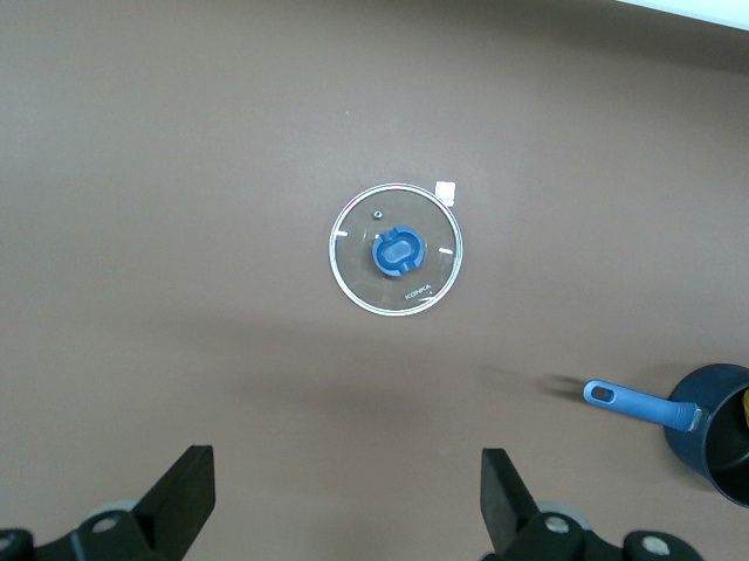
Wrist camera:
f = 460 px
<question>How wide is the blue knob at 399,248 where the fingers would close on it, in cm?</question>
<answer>~6.2 centimetres</answer>
